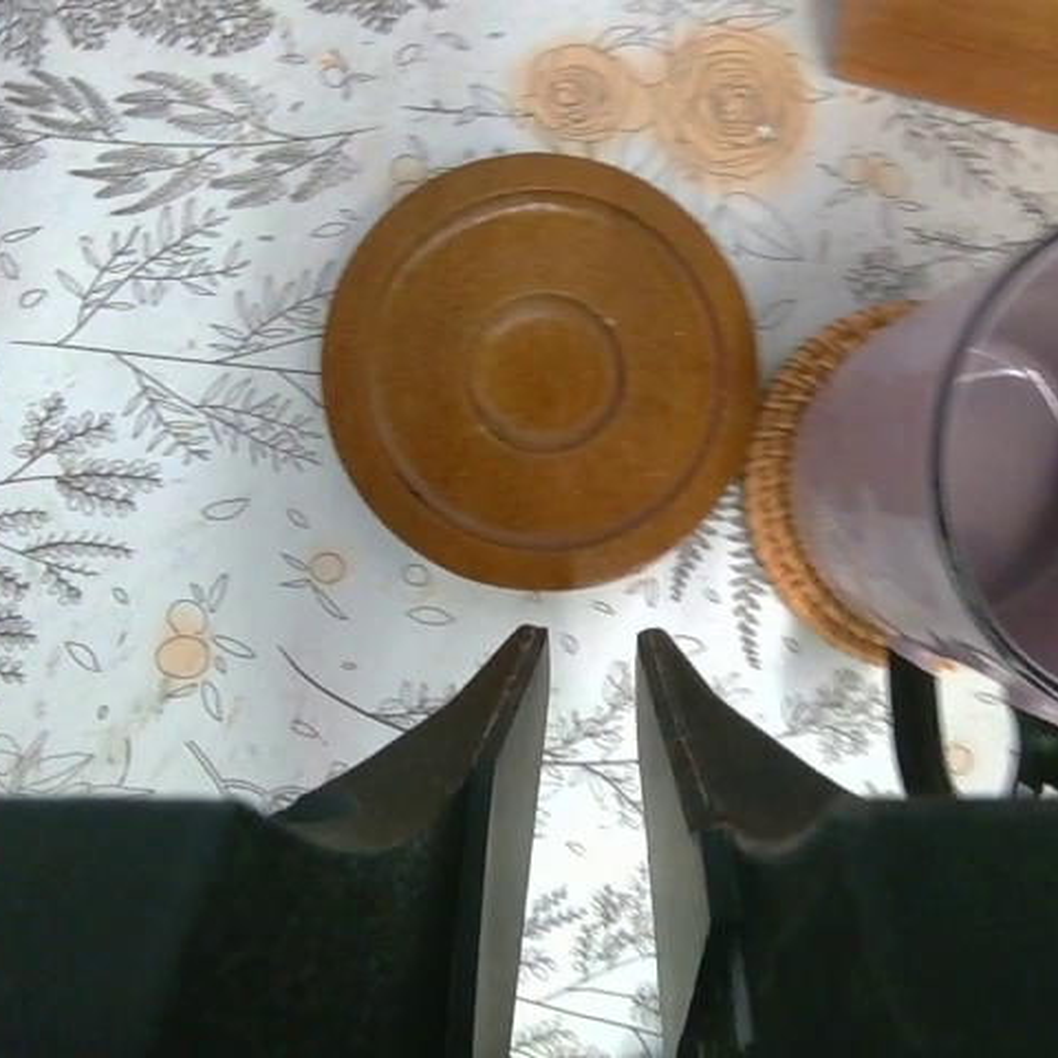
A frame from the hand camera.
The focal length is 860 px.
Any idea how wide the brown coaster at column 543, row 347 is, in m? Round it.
About 0.11 m.
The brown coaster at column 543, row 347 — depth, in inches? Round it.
Approximately 9 in.
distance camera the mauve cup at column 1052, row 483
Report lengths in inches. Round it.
About 9 in from the camera.
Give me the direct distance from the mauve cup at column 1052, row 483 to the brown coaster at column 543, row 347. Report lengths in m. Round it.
It comes to 0.14 m.
